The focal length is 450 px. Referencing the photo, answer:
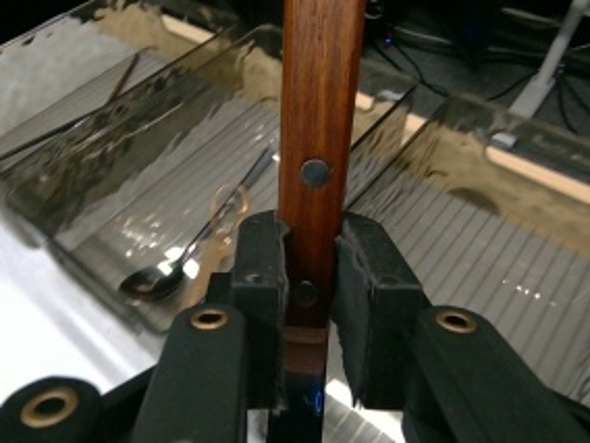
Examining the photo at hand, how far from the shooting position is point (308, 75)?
0.078 meters

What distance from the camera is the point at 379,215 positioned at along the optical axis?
33.4 centimetres

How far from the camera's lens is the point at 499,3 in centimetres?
127.0

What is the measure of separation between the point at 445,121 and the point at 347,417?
22.3 centimetres

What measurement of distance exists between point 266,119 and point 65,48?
21.8cm

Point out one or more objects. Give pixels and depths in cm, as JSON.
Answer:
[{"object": "wooden-handled steel knife", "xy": [320, 121], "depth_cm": 8.1}]

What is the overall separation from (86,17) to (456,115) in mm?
367

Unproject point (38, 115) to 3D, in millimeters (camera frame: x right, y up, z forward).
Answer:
(-261, 108, 438)

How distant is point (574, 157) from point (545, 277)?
83 millimetres

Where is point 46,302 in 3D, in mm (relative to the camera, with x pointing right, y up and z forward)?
(-177, -58, 309)

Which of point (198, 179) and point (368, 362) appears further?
point (198, 179)

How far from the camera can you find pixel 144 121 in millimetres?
355

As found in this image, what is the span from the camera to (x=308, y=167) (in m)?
0.083

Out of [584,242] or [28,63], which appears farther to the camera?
[28,63]

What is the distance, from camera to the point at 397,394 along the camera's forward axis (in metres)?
0.074

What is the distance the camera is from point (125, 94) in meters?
0.334

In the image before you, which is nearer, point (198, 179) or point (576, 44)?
point (198, 179)

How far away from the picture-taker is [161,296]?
12.07 inches
